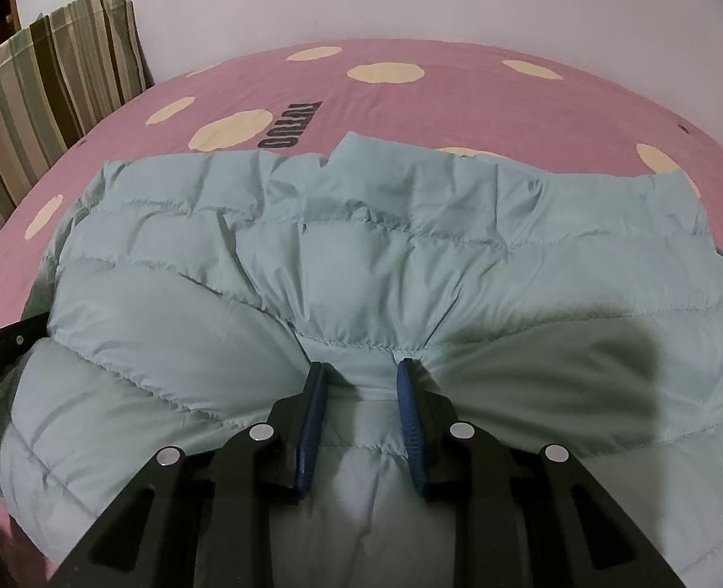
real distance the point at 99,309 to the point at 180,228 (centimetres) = 6.7
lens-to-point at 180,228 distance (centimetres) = 14.9
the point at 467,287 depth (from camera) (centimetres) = 12.9
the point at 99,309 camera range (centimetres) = 12.5
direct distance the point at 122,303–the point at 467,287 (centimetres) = 16.9
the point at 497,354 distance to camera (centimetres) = 11.3
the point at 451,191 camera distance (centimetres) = 15.2
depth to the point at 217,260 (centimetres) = 13.9
